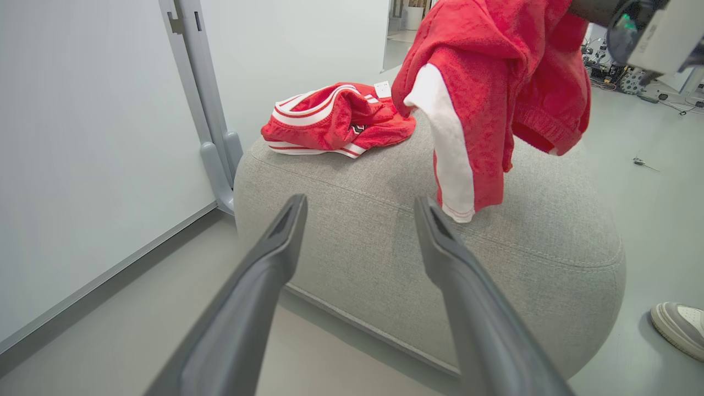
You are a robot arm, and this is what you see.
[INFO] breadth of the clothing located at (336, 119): 8.4 cm
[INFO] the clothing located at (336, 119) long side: 20.8 cm
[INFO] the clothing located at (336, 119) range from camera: 31.8 cm
